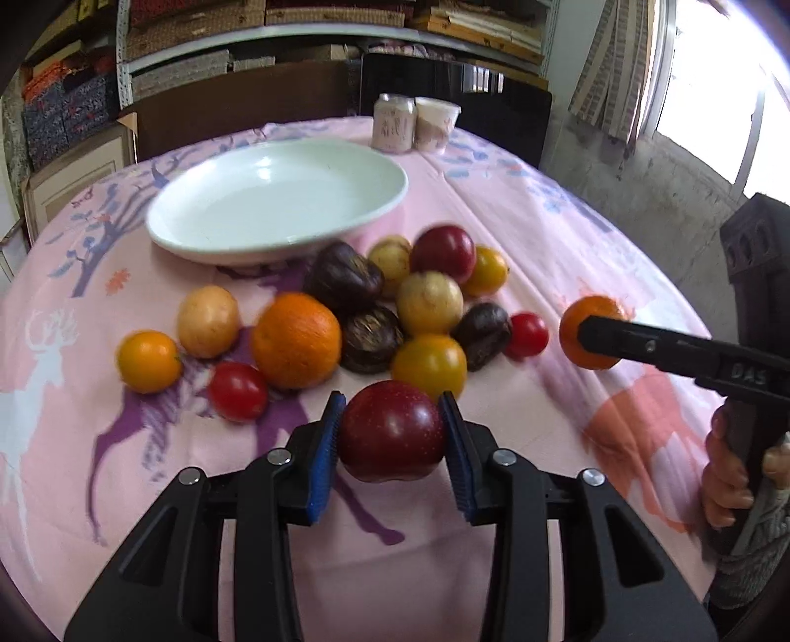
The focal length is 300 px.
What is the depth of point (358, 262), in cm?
16.0
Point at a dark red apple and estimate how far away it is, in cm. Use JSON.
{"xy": [391, 430], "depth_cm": 9.0}
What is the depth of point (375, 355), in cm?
15.5
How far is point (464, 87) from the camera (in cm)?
203.0
